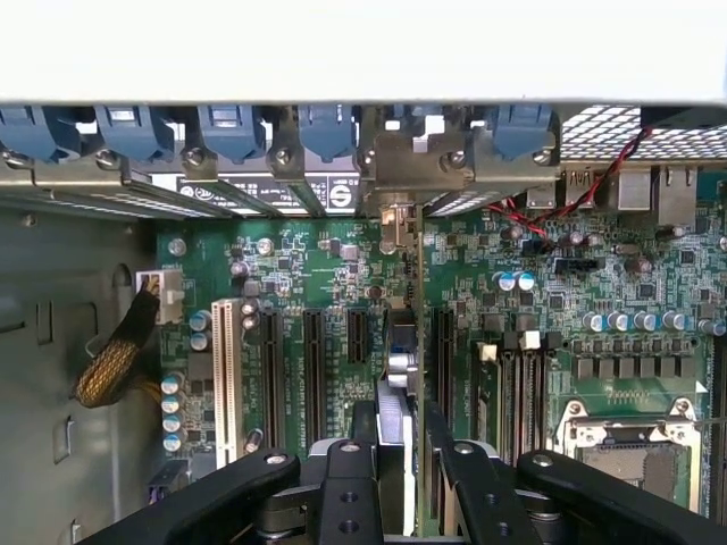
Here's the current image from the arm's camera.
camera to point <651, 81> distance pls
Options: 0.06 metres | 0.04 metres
0.06 metres
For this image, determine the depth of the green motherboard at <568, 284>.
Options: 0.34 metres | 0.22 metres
0.22 metres
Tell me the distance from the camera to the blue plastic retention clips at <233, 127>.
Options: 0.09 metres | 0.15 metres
0.09 metres
